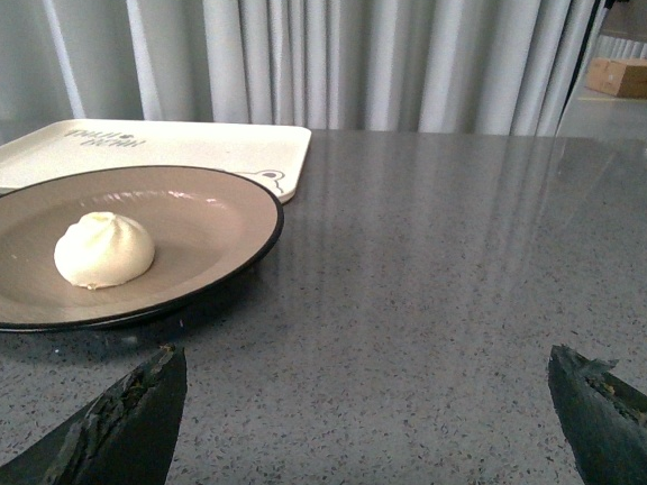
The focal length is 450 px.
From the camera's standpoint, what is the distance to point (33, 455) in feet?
0.21

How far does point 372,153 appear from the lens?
0.61 meters

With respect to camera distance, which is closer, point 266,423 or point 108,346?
point 266,423

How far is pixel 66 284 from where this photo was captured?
0.28 m

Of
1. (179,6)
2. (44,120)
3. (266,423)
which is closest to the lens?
(266,423)

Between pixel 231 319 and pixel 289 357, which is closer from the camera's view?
pixel 289 357

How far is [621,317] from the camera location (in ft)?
0.98

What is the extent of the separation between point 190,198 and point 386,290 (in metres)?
0.18

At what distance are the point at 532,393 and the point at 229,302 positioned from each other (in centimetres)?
19.4

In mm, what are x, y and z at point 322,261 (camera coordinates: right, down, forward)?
(-1, 15, 358)

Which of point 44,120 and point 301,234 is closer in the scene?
point 301,234

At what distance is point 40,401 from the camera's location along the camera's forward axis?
0.23m

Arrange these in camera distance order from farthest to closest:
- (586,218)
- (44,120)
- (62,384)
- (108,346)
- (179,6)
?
(44,120) → (179,6) → (586,218) → (108,346) → (62,384)

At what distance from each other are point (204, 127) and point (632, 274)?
586 millimetres

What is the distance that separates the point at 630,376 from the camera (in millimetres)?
251

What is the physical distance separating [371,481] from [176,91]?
0.67 meters

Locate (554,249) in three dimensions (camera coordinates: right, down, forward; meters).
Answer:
(0.198, 0.006, 0.383)

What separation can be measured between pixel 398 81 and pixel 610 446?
68.2 centimetres

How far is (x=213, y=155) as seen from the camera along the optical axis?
1.908 feet

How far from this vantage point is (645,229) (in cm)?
42.1

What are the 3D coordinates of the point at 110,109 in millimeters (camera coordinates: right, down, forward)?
(-351, -220, 739)

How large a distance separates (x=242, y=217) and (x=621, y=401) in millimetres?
286

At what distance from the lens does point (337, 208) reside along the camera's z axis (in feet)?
1.48
